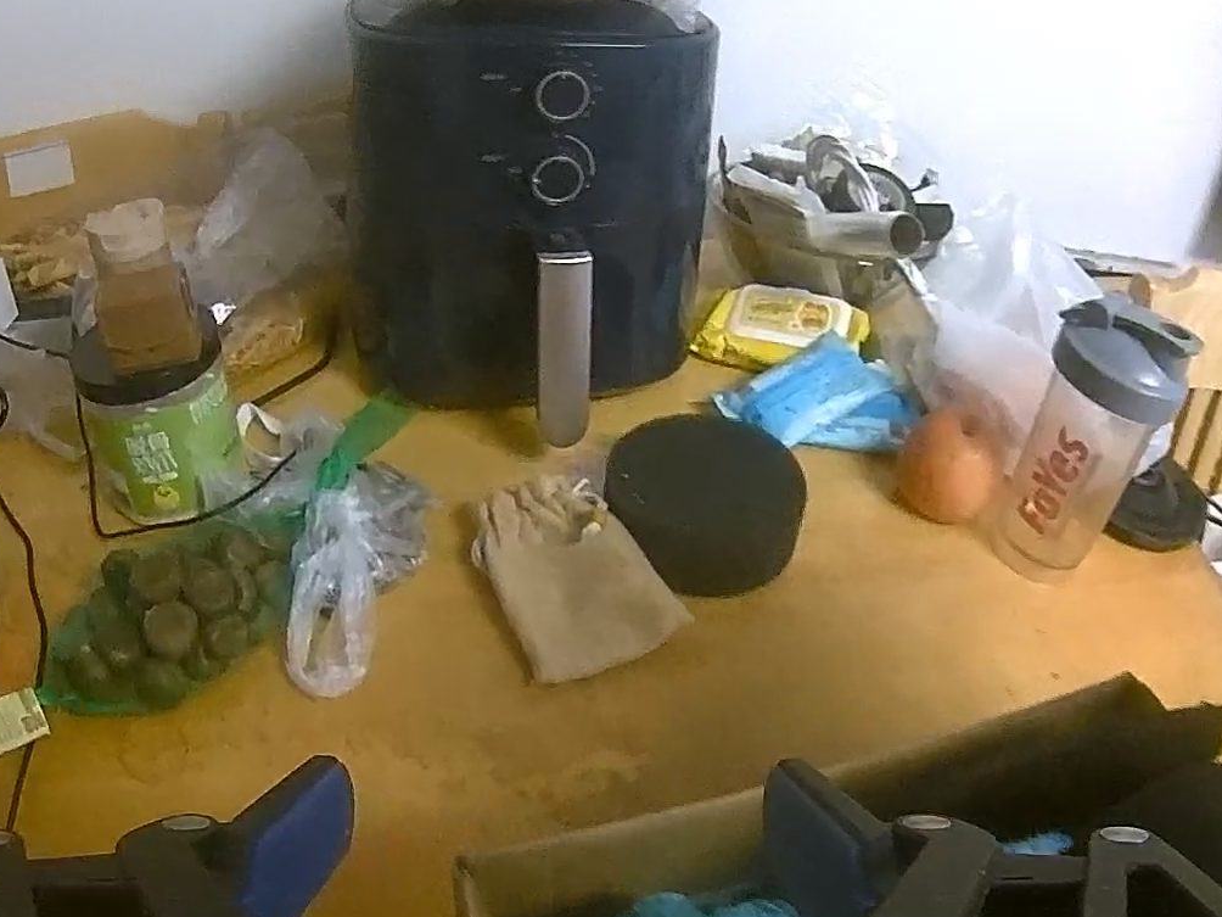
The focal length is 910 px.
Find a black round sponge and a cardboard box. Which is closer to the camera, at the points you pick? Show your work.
Black round sponge: at (705, 490), depth ≈ 52.1 cm
Cardboard box: at (530, 896), depth ≈ 24.4 cm
Compare the depths: 24.4 < 52.1
Closer: cardboard box
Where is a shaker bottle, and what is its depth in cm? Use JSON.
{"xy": [1117, 380], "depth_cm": 42.6}
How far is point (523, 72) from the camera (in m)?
0.452
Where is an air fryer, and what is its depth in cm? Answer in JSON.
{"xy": [530, 149], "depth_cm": 48.4}
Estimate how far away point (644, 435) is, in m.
0.554
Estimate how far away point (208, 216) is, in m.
0.676
